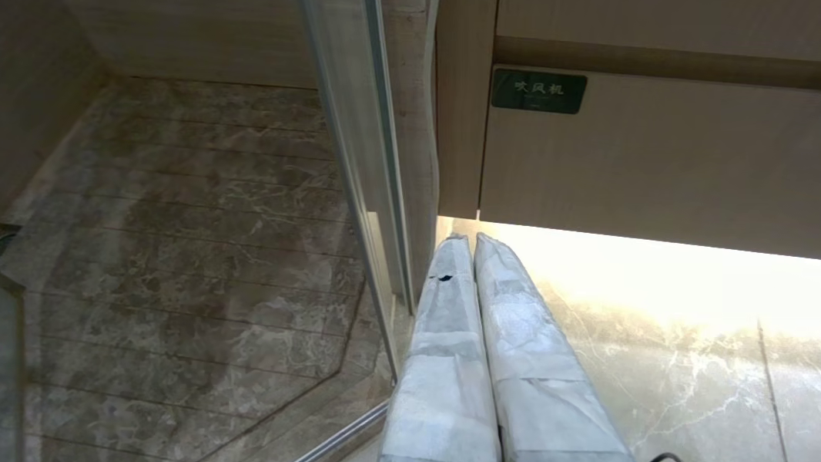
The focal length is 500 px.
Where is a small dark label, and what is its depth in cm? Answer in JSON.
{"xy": [527, 90], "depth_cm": 51.8}
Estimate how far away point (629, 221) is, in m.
0.66
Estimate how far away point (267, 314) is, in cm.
83.6
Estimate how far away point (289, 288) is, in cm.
86.5
